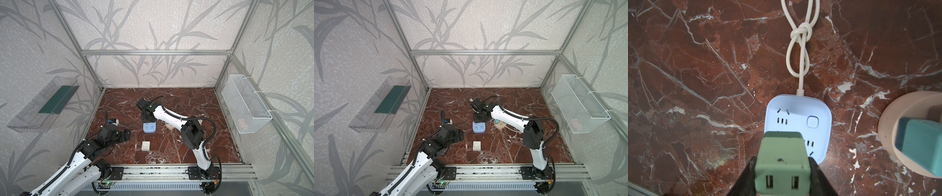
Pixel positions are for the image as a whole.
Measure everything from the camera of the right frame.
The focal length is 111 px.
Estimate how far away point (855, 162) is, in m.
0.184
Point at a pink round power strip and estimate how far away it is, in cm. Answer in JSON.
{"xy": [893, 135], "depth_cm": 14.2}
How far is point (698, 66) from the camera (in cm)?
22.2
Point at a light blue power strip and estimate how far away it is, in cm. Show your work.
Position in the image: (799, 115)
Edge pixels: (769, 102), (829, 138)
Span in the image = √((829 - 769)² + (138 - 102)²) = 70 px
Real span ≈ 10.0 cm
Depth = focal length × real span / span in the image = 111 × 10.0 / 70 = 15.9 cm
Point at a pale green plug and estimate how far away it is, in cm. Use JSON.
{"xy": [782, 161], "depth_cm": 8.1}
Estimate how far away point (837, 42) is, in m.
0.167
